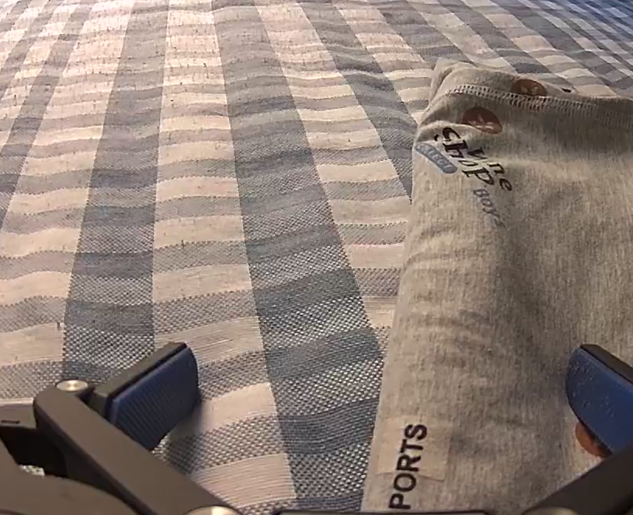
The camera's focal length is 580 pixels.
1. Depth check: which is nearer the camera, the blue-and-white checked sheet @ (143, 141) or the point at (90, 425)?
point at (90, 425)
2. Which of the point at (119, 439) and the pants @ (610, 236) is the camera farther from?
pants @ (610, 236)
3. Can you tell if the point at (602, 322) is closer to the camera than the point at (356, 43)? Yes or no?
yes
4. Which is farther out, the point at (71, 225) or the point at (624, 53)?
point at (624, 53)
